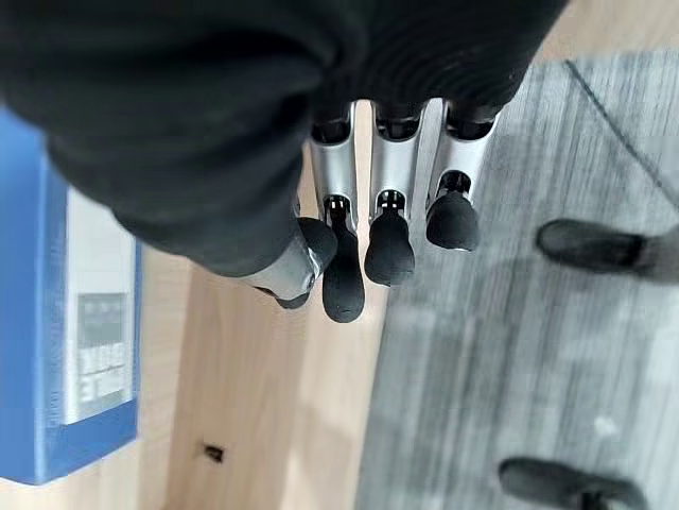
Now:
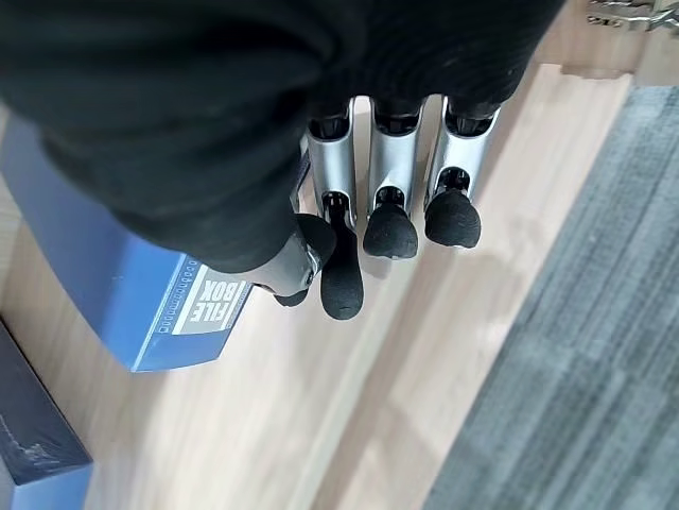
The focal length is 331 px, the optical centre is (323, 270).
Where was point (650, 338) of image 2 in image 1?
[484, 286]
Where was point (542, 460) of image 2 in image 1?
[436, 409]
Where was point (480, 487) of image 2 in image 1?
[396, 450]
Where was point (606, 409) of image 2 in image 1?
[468, 352]
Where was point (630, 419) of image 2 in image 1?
[487, 354]
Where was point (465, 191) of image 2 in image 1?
on the gripper
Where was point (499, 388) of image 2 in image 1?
[390, 360]
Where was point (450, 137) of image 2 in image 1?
on the gripper
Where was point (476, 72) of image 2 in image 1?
on the gripper
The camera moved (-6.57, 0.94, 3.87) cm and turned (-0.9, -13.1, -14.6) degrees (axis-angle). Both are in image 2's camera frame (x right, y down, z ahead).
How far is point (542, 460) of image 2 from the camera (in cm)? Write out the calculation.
In image 1: (436, 409)
Lens distortion: small
With the camera's turn undone = (436, 409) rotated by (0.9, 13.1, 14.6) degrees = (483, 453)
Shift in x = 483 − 542 = -59 px
Pixels from centre = 483 − 323 = 160 px
Depth = (focal length × move right − pixels from centre × move ahead) / shift = (331 × (-6.57) − 160 × 3.87) / (-59) = (-2174.67 − 619.2) / (-59) = -2793.87 / (-59) = 47.4 cm
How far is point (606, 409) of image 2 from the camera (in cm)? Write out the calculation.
In image 1: (468, 352)
Lens distortion: small
With the camera's turn undone = (468, 352) rotated by (0.9, 13.1, 14.6) degrees = (538, 406)
Shift in x = 538 − 606 = -68 px
Pixels from centre = 538 − 323 = 215 px
Depth = (focal length × move right − pixels from centre × move ahead) / shift = (331 × (-6.57) − 215 × 3.87) / (-68) = (-2174.67 − 832.05) / (-68) = -3006.72 / (-68) = 44.2 cm
